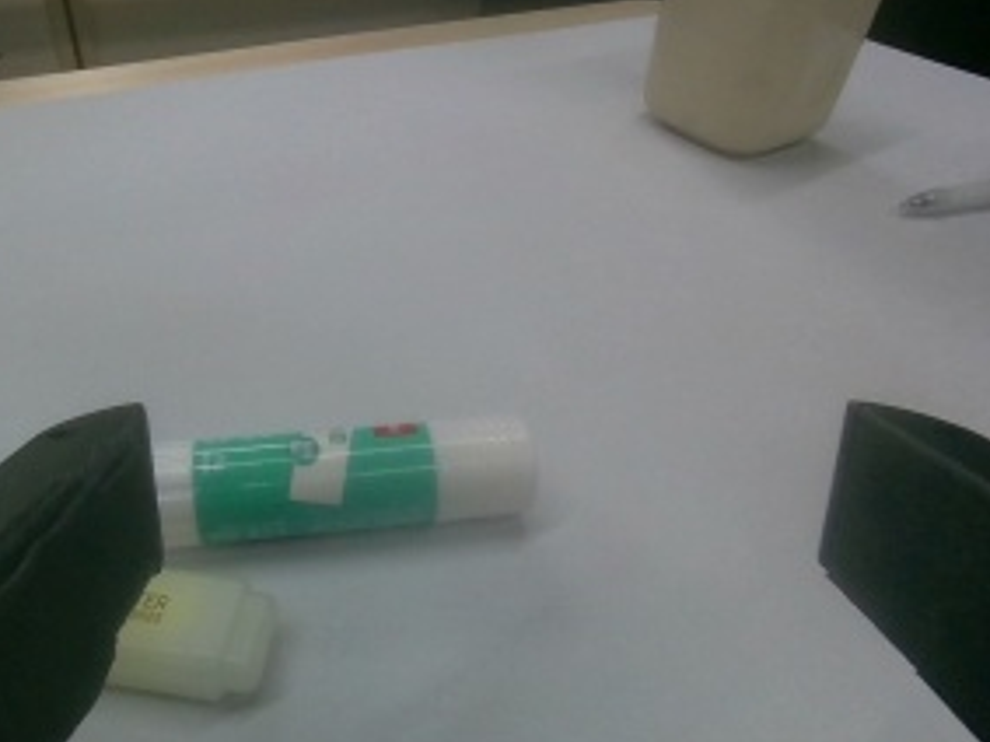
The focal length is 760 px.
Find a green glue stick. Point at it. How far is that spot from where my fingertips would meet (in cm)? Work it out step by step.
Where the fingertips would meet: pixel (481, 439), depth ≈ 11.4 cm
Green glue stick: pixel (278, 484), depth ≈ 17.7 cm
Ahead = object depth − fingertip depth = 17.7 − 11.4 = 6.3 cm
Right of the fingertips ≈ -4.2 cm
Down from the fingertips ≈ 1.5 cm
Straight-line distance = √(ahead² + right² + down²) = √(6.3² + (-4.2)² + 1.5²) = 7.7 cm
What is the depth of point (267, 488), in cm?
17.7
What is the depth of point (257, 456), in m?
0.180
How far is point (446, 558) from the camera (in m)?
0.192
